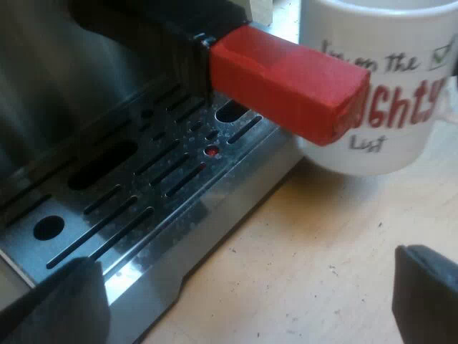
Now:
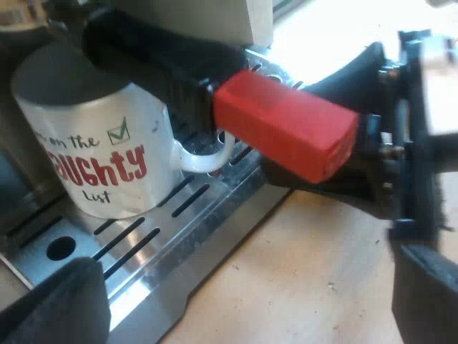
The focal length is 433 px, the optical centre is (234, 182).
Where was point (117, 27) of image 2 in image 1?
out of view
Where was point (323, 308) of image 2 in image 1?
[323, 292]
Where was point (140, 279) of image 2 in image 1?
[132, 260]
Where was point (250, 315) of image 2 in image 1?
[247, 299]
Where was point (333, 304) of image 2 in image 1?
[333, 288]
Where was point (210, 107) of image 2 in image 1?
[205, 65]
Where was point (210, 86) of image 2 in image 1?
[205, 41]
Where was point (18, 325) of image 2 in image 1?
on the gripper
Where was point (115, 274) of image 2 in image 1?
[105, 255]
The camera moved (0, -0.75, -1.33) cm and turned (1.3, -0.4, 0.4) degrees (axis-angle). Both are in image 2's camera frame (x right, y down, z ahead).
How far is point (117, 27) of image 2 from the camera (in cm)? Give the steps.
In image 1: out of view, so can't triangulate
Depth by eye ≈ 17.5 cm
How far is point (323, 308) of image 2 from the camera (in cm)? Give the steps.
In image 1: (323, 292)
Lens distortion: small
Without the rotation = (323, 292) rotated by (-1.3, 0.4, -0.4) degrees = (328, 302)
Parallax in y = 302 − 308 = -6 px, too small to triangulate
Depth by eye ≈ 30.0 cm
